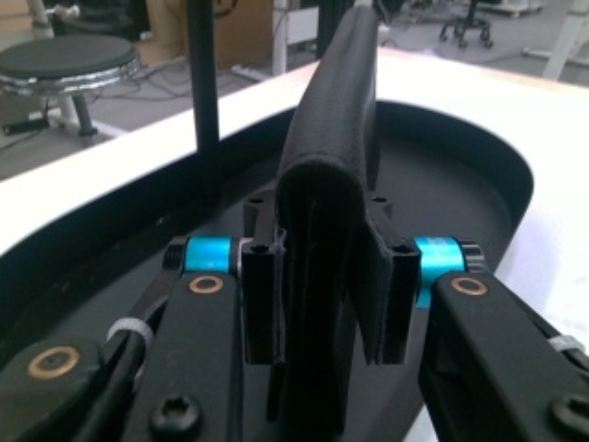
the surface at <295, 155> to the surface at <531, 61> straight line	320.9 cm
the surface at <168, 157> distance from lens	30.3 cm
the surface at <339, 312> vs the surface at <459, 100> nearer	The surface at <339, 312>
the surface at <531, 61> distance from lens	268.4 cm
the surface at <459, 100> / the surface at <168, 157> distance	27.0 cm
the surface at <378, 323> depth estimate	8.2 cm
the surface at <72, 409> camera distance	4.9 cm
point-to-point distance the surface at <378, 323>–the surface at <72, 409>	5.6 cm
